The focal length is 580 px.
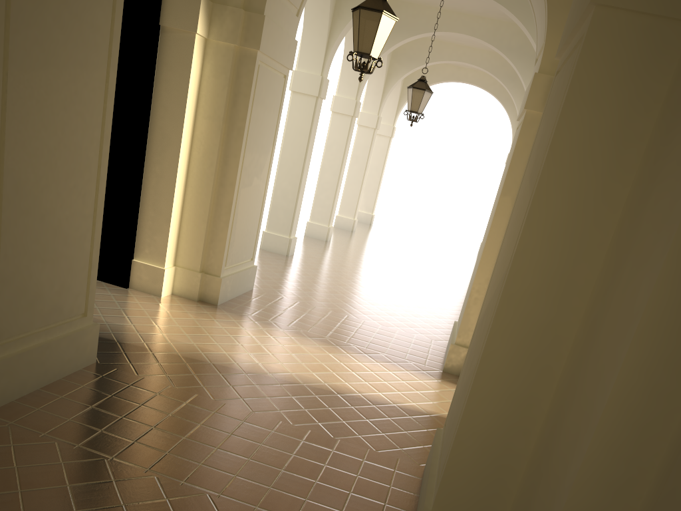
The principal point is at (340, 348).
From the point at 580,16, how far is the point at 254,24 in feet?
18.3

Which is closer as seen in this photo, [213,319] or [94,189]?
[94,189]

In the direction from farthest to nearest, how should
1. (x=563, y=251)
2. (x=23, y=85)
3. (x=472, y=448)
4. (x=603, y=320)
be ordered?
1. (x=23, y=85)
2. (x=472, y=448)
3. (x=563, y=251)
4. (x=603, y=320)

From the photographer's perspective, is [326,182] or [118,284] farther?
[326,182]

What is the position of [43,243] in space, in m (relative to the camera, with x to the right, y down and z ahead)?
(-2.46, -0.87, 4.82)

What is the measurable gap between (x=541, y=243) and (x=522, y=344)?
617 millimetres

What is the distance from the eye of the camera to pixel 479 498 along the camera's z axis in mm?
3904

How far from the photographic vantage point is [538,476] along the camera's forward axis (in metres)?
3.38

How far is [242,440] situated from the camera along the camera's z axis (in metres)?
5.20

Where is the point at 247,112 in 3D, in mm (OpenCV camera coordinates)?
(-1287, -3245, 8023)

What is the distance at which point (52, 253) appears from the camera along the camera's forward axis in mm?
4965

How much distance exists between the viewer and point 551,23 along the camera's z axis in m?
6.95

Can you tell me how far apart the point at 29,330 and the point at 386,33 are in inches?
175

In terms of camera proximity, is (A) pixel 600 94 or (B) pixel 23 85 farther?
(B) pixel 23 85

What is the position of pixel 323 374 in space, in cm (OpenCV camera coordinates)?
(-21, 32, 713)

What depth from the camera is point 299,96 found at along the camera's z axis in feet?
42.1

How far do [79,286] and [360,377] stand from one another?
3.43m

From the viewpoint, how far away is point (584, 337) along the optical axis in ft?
10.7

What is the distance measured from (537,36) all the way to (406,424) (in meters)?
5.86

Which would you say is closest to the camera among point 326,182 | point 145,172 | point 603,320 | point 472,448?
point 603,320

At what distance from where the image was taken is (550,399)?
11.9 ft

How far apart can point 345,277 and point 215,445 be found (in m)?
8.41

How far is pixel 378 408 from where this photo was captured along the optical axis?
6.56 m
